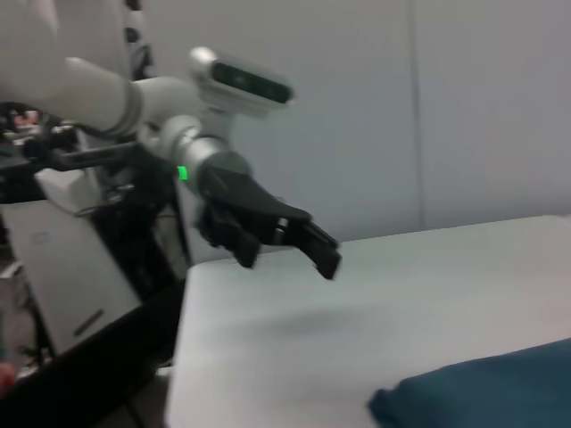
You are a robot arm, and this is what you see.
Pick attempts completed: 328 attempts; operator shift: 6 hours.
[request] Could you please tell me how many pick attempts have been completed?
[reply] 328 pick attempts have been completed.
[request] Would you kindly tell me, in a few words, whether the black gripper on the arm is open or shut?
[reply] It is open
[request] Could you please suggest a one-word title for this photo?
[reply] Robotics
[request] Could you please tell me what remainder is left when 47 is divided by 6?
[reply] The remainder is 5.
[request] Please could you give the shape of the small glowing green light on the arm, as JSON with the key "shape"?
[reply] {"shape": "rectangular"}
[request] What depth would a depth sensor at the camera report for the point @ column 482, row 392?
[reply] The camera is 41.2 centimetres from the point @ column 482, row 392.
